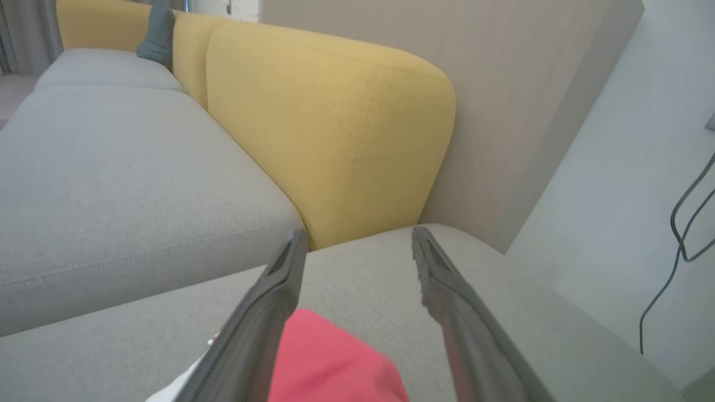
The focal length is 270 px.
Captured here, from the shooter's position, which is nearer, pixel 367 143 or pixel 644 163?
pixel 367 143

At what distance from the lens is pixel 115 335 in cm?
26.1

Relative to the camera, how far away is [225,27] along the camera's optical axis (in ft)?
3.481

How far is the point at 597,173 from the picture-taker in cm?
67.7

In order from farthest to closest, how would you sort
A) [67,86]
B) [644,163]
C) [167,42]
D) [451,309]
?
[167,42] → [67,86] → [644,163] → [451,309]

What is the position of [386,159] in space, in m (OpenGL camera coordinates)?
(0.057, 0.106, -0.539)

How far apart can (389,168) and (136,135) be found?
640 mm

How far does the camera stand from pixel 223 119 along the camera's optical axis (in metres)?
1.078

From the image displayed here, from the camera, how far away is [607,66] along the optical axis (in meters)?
0.575

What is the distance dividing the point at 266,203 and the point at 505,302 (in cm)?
47.9

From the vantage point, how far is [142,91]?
1053 mm

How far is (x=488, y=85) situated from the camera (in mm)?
603

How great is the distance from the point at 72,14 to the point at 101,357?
260.3cm

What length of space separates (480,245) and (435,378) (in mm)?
376

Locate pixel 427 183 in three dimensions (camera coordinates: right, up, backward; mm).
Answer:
(174, 73, -681)

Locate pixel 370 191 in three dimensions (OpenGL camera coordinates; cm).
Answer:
(2.7, 4.5, -56.6)

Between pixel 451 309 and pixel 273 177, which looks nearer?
pixel 451 309

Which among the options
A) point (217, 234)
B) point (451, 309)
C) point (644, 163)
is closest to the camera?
point (451, 309)

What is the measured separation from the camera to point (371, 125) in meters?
0.495

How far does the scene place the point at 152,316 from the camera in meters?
0.289

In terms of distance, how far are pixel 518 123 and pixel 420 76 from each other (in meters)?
0.236

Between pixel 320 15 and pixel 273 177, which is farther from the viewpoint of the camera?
pixel 320 15

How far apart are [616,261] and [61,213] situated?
45.43 inches
